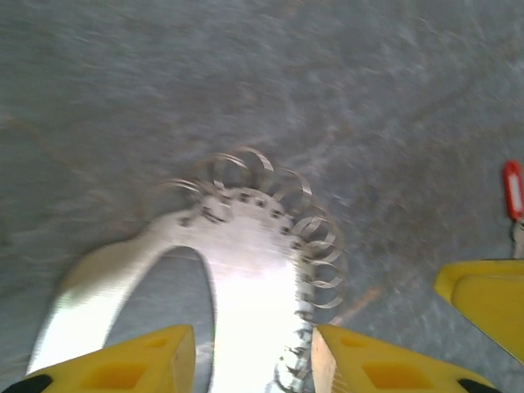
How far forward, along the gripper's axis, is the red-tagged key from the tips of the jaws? 19 cm from the fingertips.
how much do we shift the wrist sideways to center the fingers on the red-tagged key 21 cm to the right, approximately.
